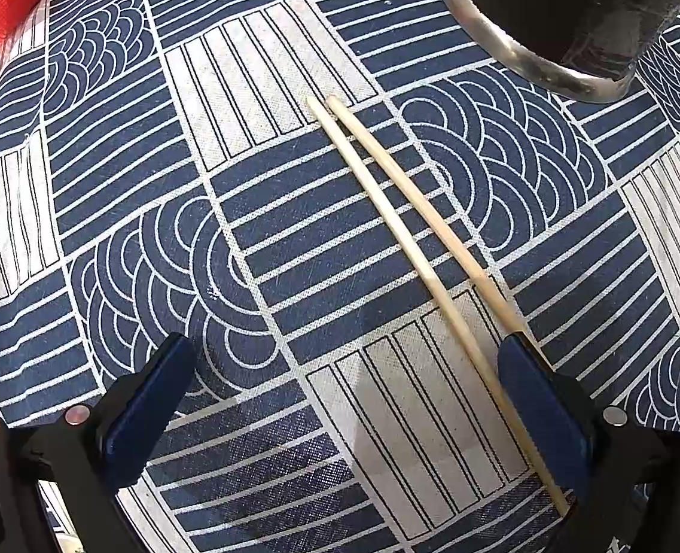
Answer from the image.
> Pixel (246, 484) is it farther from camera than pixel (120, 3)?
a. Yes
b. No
b.
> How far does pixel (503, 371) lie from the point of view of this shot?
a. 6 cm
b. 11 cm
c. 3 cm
b.
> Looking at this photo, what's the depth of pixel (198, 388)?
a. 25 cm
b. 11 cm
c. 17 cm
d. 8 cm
b.
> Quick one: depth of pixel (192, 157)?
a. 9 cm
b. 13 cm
b.
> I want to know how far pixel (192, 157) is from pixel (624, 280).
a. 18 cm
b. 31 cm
a.
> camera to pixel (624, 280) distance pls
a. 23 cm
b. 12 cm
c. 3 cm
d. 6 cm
b.
